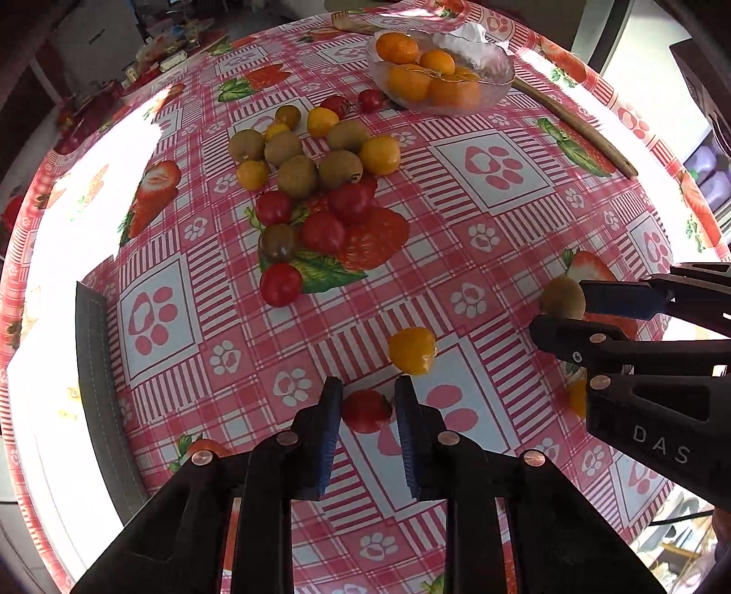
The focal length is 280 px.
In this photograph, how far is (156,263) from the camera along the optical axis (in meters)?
0.153

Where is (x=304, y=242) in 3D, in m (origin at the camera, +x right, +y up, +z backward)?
(-0.032, 0.035, -0.136)

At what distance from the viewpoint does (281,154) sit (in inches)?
6.09

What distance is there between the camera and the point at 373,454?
0.118 m

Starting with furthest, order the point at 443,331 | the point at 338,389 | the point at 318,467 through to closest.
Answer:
the point at 443,331 > the point at 338,389 > the point at 318,467

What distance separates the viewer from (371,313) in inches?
5.41

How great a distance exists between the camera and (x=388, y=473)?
0.115 meters

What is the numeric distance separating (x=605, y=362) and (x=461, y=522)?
0.216 feet

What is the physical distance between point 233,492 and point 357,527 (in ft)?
0.251

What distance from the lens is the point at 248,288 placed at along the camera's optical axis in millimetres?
144

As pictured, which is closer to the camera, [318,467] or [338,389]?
[318,467]

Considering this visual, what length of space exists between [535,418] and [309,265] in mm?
144

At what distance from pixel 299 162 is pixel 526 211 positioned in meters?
0.142

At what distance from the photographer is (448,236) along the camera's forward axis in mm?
147

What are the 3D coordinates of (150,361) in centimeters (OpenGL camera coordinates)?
(-13.4, -3.1, -13.3)

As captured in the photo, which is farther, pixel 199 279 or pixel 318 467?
pixel 199 279

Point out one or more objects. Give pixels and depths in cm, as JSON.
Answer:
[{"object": "checked tablecloth", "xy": [457, 256], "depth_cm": 14.4}, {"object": "desk", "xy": [480, 238], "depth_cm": 14.7}, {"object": "red tomato", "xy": [366, 411], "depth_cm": 11.0}]

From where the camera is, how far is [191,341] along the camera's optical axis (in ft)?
0.449
